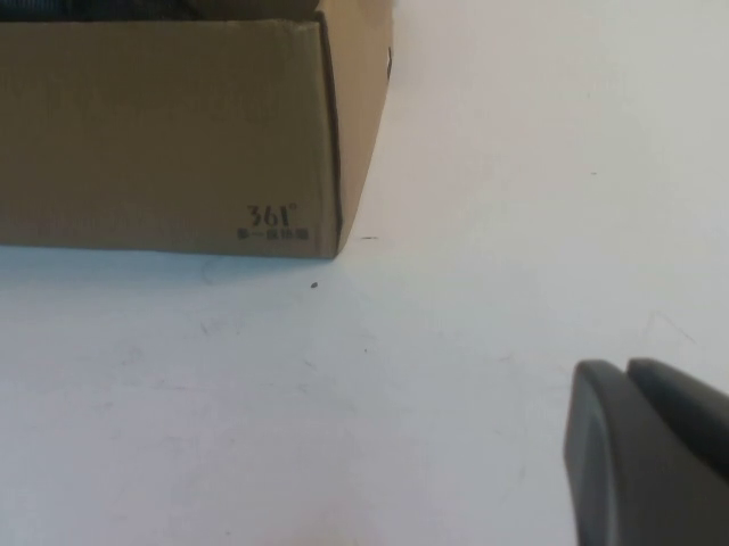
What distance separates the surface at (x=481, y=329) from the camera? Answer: 0.317 m
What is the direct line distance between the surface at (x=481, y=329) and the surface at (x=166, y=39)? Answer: 0.185 m
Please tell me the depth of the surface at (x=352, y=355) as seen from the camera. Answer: 0.308 m
